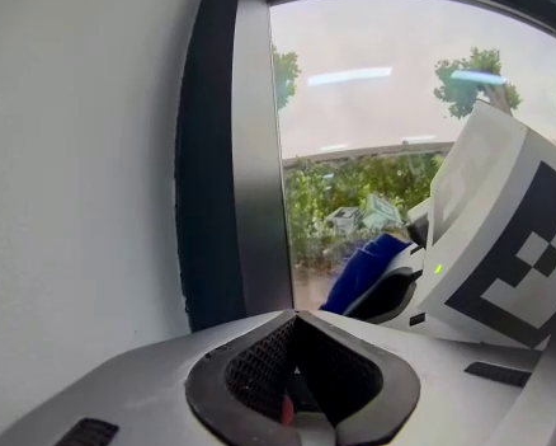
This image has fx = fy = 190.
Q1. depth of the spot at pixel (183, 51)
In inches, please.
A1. 4.5 inches.

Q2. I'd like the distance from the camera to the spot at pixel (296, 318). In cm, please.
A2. 10.0 centimetres.

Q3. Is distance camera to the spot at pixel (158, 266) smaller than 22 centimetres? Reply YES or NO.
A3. YES.

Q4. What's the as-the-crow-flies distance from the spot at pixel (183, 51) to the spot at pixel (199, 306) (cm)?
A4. 19.3 centimetres.

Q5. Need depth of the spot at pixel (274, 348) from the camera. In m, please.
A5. 0.084 metres.

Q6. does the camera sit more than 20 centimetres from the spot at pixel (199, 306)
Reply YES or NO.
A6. NO.

